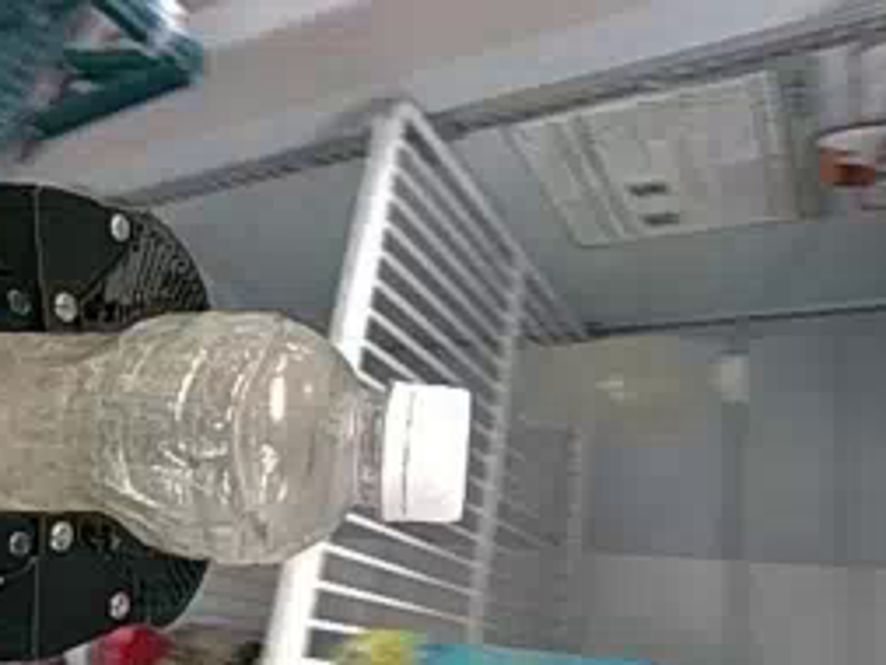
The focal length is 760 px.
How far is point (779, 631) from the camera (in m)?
0.539
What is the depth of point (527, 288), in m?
0.563
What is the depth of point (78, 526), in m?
0.139
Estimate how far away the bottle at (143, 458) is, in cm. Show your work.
Actual size ≈ 4.1 cm
Edges: (143, 323), (143, 537)
Apparent size = 537 - 323 = 214 px
Depth = focal length * actual size / apparent size = 760 * 4.1 / 214 = 14.6 cm
